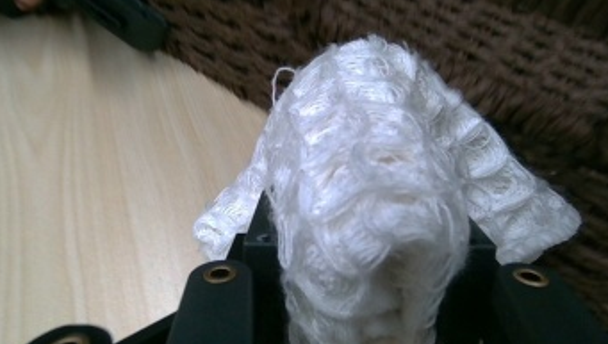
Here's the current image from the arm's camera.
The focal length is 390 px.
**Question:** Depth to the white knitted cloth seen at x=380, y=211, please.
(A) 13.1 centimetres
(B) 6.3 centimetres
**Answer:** B

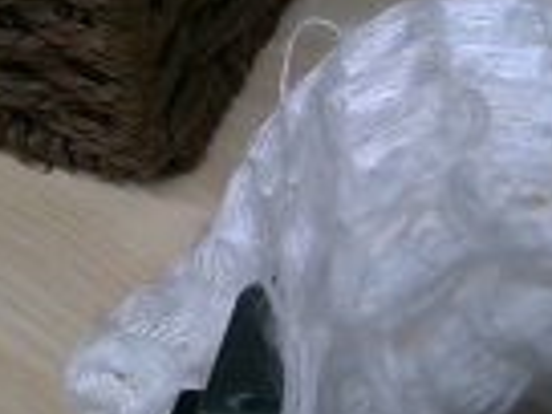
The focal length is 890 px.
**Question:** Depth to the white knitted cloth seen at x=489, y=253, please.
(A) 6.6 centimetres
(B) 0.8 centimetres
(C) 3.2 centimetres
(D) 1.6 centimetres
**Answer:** A

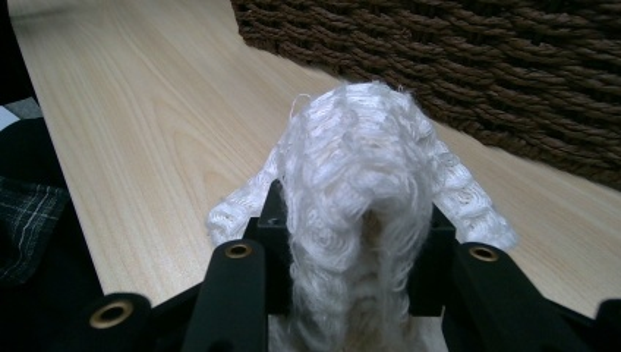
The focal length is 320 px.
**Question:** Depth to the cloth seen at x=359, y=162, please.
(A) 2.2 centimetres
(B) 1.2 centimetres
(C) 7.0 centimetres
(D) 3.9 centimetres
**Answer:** C

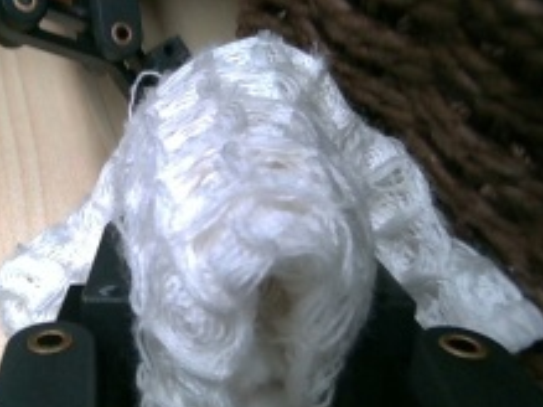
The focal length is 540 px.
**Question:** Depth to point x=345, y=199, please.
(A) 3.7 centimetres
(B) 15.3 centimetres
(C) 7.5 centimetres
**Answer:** C

